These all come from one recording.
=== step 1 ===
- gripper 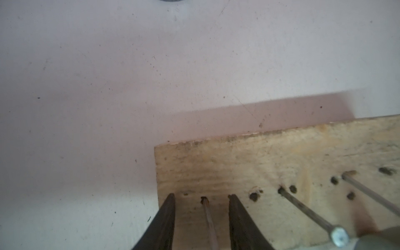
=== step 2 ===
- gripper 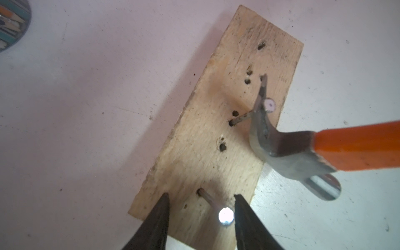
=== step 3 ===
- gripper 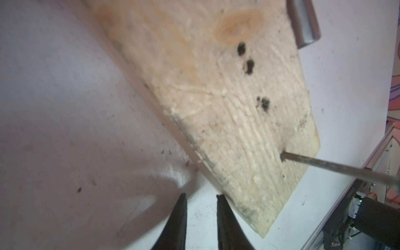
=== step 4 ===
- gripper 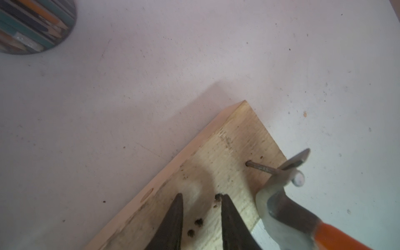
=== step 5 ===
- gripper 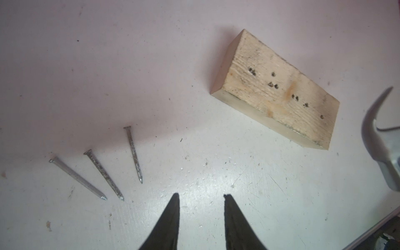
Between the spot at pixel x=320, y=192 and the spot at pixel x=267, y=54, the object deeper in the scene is the spot at pixel x=320, y=192.
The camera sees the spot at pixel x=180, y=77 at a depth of nineteen centimetres.
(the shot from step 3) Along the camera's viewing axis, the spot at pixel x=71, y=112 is seven centimetres out.
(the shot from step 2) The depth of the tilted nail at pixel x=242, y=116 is eleven centimetres.
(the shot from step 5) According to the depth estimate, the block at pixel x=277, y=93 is nineteen centimetres from the camera.
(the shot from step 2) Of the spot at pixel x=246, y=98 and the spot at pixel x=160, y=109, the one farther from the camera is the spot at pixel x=160, y=109.
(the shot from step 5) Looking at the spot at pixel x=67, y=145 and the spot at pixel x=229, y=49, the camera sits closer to the spot at pixel x=67, y=145.
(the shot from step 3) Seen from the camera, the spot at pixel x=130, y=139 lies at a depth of eight centimetres.
